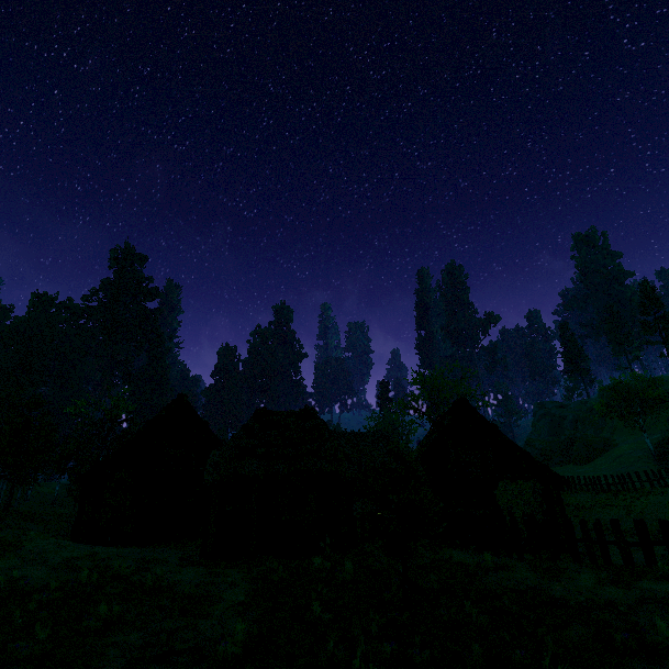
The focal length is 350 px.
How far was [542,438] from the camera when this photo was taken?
66.4m

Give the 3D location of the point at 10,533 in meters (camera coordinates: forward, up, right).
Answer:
(19.76, -11.23, -18.27)

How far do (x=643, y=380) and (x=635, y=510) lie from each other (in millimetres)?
21914

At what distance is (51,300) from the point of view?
74253 millimetres

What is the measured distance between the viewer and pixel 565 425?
6562cm

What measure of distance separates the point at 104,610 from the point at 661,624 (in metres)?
10.6

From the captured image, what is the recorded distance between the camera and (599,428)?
59.3m

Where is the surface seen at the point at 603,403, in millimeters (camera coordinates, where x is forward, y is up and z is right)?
(41698, -8216, 31848)

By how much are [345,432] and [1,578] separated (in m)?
41.2

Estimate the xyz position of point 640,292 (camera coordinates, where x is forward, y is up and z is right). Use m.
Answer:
(60.68, 7.13, 52.76)

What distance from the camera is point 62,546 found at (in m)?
13.3

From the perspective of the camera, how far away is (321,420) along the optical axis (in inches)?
780

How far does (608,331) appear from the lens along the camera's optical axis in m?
68.9

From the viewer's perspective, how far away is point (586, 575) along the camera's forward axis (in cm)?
986

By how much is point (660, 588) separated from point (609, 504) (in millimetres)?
22496

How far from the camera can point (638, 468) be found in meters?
39.1

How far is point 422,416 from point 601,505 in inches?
932
